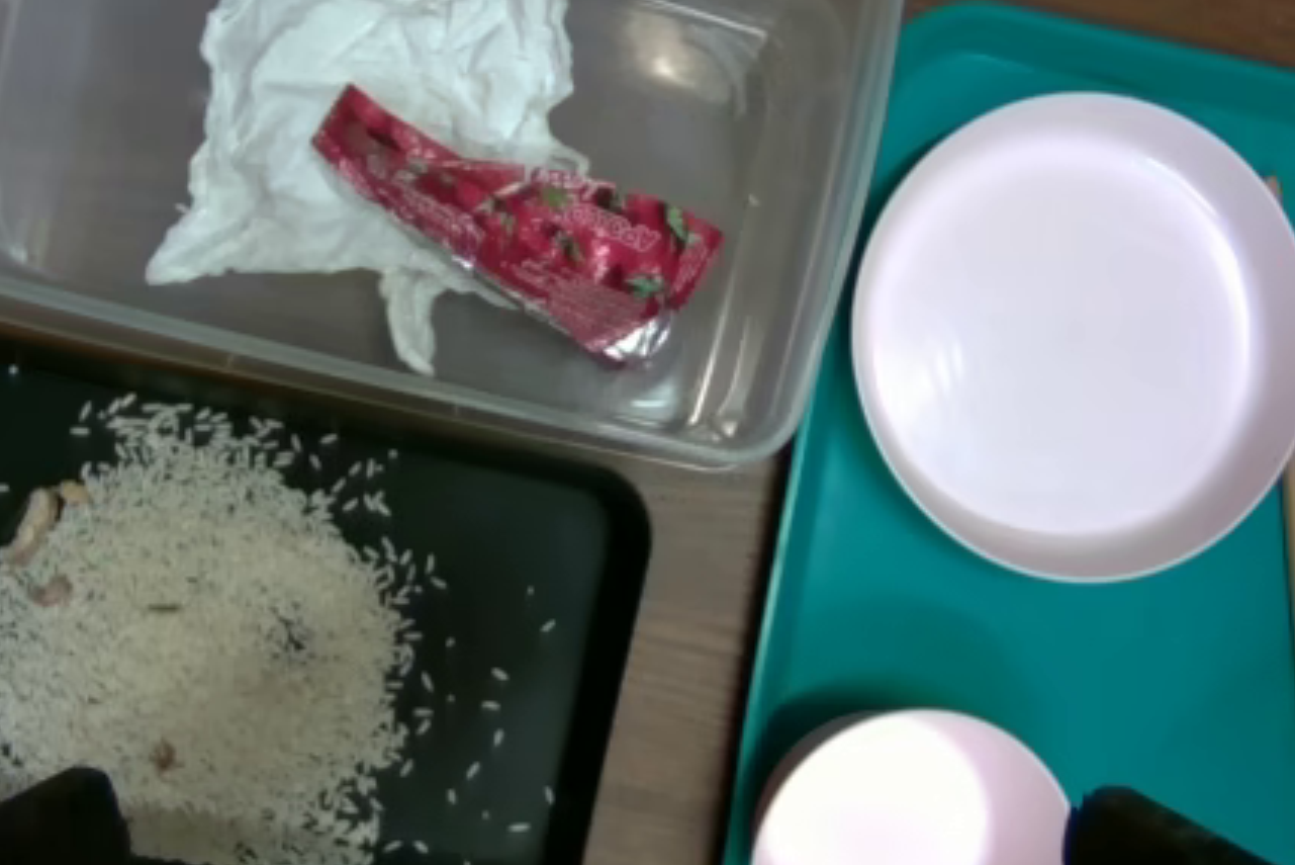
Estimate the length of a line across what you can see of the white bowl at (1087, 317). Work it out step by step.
Physical size ≈ 18.5 cm
Edge pixels: (1085, 95), (1085, 578)
Apparent size = 578 − 95 = 483 px
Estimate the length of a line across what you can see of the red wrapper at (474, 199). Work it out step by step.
Physical size ≈ 13.2 cm
Edge pixels: (325, 125), (683, 304)
Apparent size = √((683 − 325)² + (304 − 125)²) = 400 px
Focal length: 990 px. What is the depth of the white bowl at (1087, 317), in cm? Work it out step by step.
Distance = focal length × physical size / apparent size = 990 × 18.5 / 483 = 37.9 cm
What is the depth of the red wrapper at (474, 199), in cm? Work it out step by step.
Distance = focal length × physical size / apparent size = 990 × 13.2 / 400 = 32.7 cm
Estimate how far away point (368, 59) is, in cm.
33.3
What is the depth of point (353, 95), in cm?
32.7
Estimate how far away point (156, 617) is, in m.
0.361
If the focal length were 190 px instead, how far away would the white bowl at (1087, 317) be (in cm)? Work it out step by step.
Distance = focal length × physical size / apparent size = 190 × 18.5 / 483 = 7.3 cm
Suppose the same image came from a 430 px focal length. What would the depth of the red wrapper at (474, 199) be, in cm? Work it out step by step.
Distance = focal length × physical size / apparent size = 430 × 13.2 / 400 = 14.2 cm
